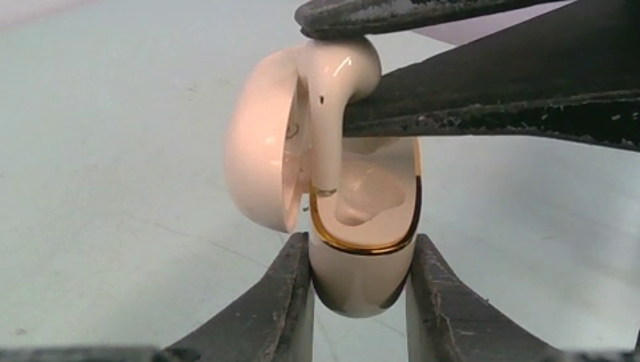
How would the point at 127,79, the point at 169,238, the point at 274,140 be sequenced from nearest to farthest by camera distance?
the point at 274,140 < the point at 169,238 < the point at 127,79

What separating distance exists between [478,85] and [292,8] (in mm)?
709

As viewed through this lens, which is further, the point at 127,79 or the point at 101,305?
the point at 127,79

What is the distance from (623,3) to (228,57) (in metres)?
0.582

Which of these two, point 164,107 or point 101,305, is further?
point 164,107

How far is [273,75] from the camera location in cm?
11.5

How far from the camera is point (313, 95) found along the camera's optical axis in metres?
0.106

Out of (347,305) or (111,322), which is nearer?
(347,305)

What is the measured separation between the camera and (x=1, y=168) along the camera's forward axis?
476mm

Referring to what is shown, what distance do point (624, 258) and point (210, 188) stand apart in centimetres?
32.6

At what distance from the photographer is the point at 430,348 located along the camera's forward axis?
0.278 ft

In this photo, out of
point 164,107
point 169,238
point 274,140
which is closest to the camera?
point 274,140

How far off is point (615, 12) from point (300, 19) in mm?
57

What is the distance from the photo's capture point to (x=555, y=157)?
1.704 ft

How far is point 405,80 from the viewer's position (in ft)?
0.367

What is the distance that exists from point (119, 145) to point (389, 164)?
428mm

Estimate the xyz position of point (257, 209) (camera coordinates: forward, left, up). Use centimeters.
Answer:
(10.8, 1.1, -0.5)

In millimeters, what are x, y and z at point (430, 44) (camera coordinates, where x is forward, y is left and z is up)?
(703, -138, 170)

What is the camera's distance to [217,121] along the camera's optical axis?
1.777 ft

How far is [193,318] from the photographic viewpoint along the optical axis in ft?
1.193

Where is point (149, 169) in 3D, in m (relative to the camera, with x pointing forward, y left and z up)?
(0.481, 0.137, 0.009)

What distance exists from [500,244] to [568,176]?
124mm

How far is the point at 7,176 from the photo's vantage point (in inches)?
18.44
